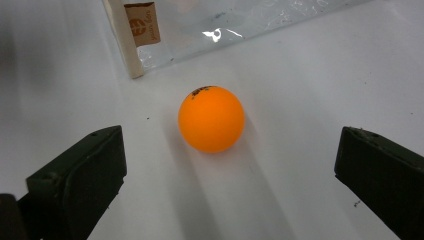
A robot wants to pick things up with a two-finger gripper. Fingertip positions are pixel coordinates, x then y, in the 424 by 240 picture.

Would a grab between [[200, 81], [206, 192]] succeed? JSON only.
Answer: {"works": true}

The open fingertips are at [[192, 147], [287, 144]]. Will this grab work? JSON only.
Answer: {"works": false, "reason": "finger_hits_object"}

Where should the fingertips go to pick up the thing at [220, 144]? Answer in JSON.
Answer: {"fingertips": [[164, 131], [256, 129]]}

